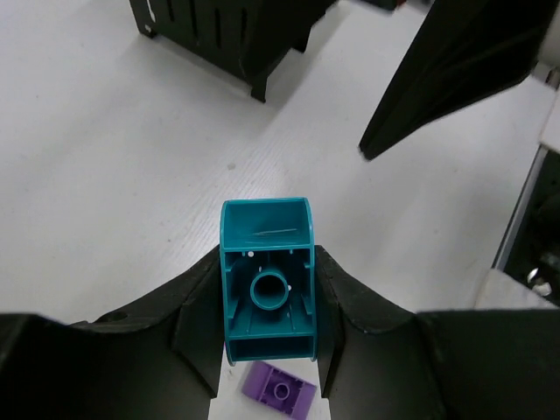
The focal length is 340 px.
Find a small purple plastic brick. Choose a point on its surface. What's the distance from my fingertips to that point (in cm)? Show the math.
Where the fingertips would meet: pixel (269, 252), depth ≈ 14.9 cm
Small purple plastic brick: pixel (269, 385), depth ≈ 29.5 cm
Ahead = object depth - fingertip depth = 29.5 - 14.9 = 14.6 cm
Right of the fingertips ≈ -0.6 cm
Down from the fingertips ≈ 13.1 cm
Distance = √(ahead² + right² + down²) = √(14.6² + (-0.6)² + 13.1²) = 19.6 cm
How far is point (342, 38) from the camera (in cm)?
47.4
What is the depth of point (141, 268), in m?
0.334
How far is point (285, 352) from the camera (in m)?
0.121
